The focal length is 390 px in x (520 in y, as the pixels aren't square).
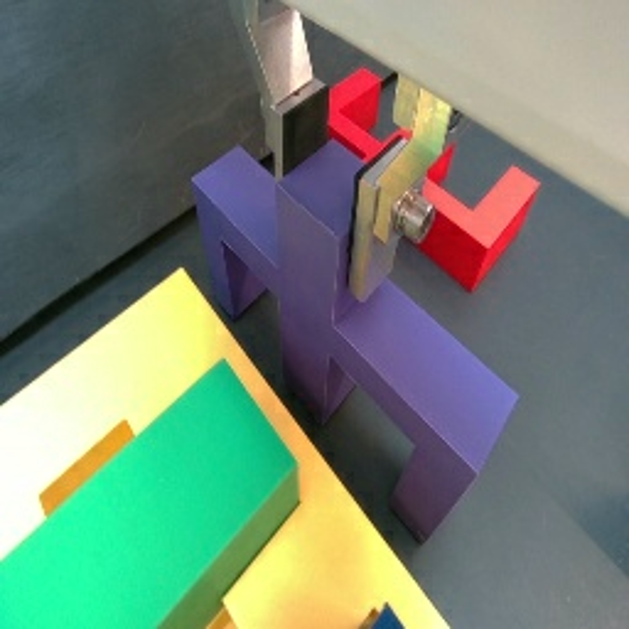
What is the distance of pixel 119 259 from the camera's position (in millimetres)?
257

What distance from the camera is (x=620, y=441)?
201 mm

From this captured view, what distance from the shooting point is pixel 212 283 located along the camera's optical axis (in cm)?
24.0

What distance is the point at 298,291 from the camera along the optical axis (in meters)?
0.170

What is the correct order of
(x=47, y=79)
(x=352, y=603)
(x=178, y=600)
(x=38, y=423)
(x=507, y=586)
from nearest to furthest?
(x=178, y=600), (x=352, y=603), (x=38, y=423), (x=507, y=586), (x=47, y=79)

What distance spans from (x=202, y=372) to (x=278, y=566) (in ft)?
0.207

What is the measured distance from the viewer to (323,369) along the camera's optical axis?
0.185 metres

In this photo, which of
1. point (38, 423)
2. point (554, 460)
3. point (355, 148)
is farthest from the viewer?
point (355, 148)

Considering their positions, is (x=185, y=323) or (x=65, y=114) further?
(x=65, y=114)

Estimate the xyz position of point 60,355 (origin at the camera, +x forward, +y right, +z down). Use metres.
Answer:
(0.222, -0.144, 0.017)

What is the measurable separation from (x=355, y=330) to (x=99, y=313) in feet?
0.547

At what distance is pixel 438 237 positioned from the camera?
24.8 cm

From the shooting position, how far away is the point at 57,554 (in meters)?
0.098

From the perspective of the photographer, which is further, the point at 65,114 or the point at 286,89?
the point at 65,114

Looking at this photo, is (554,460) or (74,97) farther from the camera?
(74,97)

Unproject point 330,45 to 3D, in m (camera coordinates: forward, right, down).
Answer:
(0.315, 0.019, -0.168)

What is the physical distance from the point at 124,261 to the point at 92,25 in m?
0.108

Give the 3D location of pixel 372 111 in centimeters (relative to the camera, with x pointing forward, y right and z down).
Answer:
(32.2, 5.5, -13.0)

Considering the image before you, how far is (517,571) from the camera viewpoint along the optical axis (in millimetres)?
172

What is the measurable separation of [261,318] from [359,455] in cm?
8.7

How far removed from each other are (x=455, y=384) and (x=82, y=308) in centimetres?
21.8

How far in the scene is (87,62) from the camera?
0.230 metres
